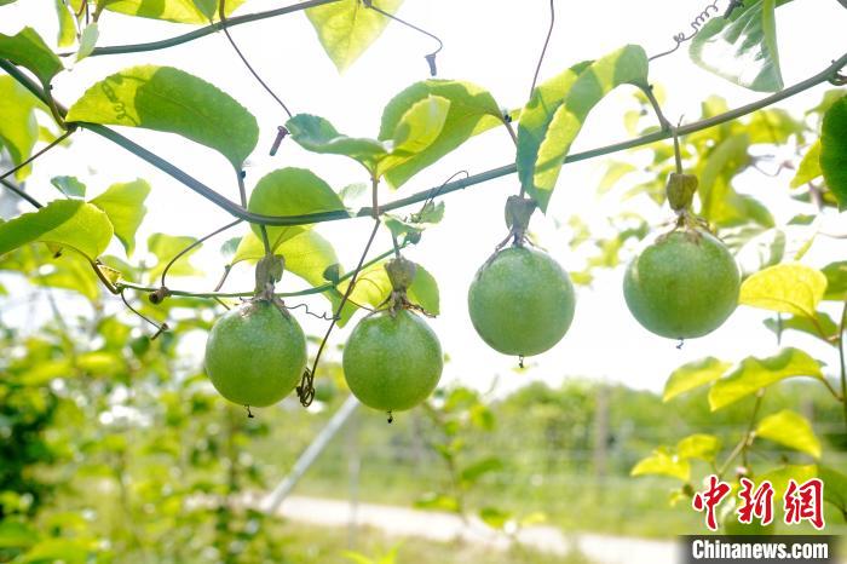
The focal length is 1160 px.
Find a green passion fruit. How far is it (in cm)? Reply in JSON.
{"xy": [683, 285], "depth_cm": 61.2}
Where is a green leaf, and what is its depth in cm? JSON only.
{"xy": [171, 109], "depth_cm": 65.8}
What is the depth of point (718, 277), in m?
0.616
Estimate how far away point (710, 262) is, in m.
0.616
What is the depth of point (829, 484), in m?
0.904
